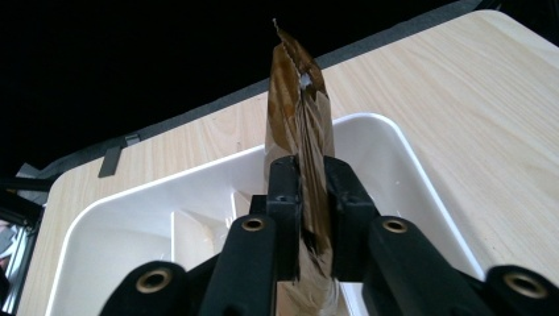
Seen from the camera, the tray @ (401, 150) lies at a depth of 0.18 meters.
In camera coordinates, pixel (63, 148) has a depth of 1.12 meters.
The distance from the camera to pixel (504, 254) is 0.21 meters.
Pixel (437, 210) has a depth from the camera of 0.15 meters.
The camera depth at pixel (502, 46) is 0.31 meters.
In the real scene, the tray @ (401, 150) and pixel (502, 46) are separated by 0.25 meters, point to point.
